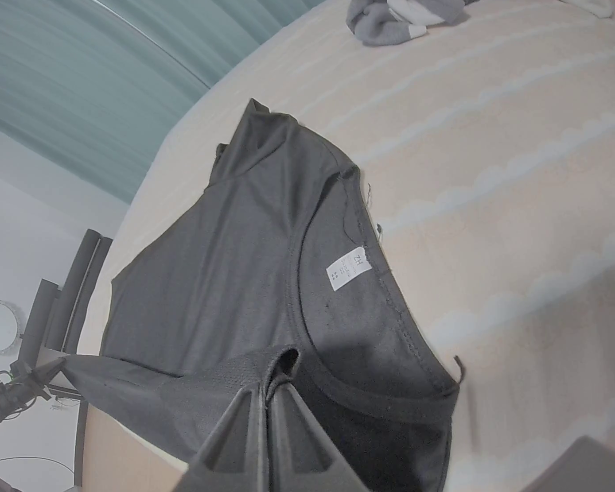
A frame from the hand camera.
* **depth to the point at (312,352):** 140 millimeters.
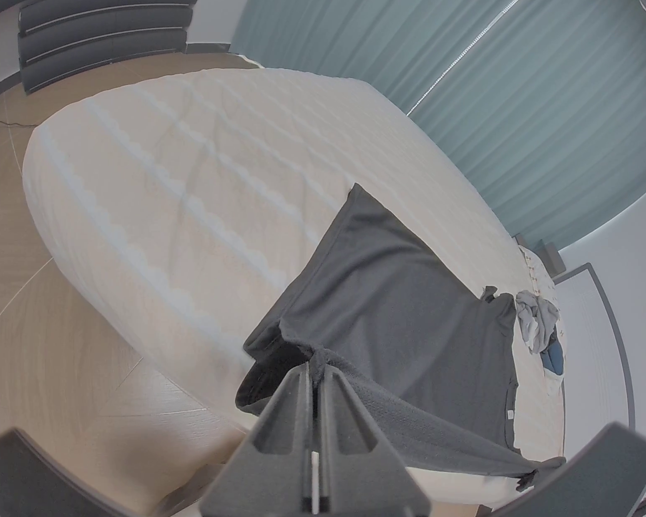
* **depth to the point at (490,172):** 1259 millimeters.
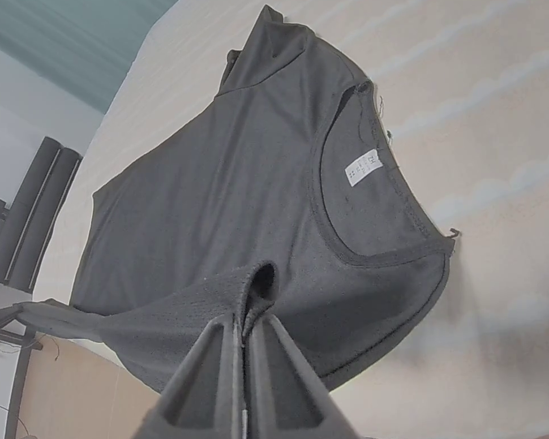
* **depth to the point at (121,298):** 380 millimeters.
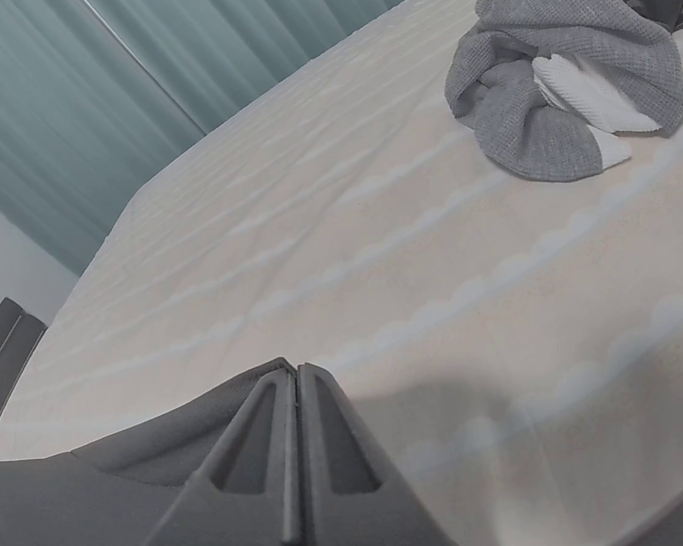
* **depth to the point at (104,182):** 1420 millimeters.
